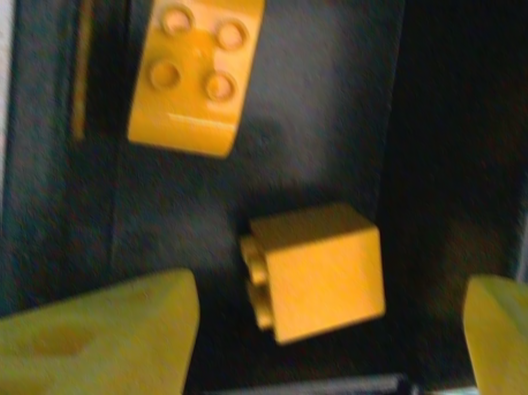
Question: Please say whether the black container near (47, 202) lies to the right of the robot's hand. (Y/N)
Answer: N.

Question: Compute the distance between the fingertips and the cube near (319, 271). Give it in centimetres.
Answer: The Euclidean distance from the gripper fingertips to the cube near (319, 271) is 5.1 centimetres.

